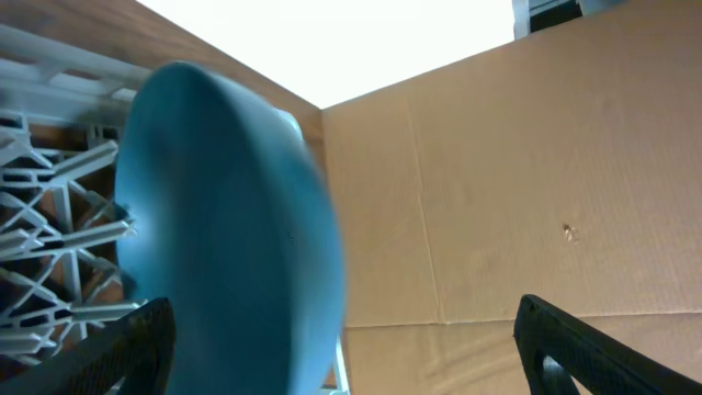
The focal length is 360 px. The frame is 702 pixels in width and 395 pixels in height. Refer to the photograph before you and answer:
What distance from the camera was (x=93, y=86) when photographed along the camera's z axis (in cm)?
24.4

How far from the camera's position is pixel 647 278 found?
432 millimetres

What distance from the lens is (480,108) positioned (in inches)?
21.66

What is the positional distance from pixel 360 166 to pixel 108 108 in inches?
16.91

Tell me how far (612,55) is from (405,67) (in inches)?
11.37

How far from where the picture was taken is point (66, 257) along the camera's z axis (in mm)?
259

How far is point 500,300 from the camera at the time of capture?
1.670 ft

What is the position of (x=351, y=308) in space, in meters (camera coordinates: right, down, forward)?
(0.007, 0.197, 0.622)

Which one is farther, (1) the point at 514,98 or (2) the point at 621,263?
(1) the point at 514,98

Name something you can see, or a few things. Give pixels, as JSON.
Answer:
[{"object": "large dark blue bowl-like plate", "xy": [219, 219]}]

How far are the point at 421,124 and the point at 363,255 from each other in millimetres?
243

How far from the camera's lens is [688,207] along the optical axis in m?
0.42

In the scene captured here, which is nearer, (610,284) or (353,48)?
(610,284)

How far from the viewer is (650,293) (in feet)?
1.41

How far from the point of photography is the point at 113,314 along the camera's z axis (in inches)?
9.84

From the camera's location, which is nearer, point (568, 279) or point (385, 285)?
point (568, 279)

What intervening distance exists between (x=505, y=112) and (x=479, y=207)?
0.15 metres

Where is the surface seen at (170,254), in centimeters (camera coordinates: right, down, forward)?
(-11.5, 3.8, 23.0)
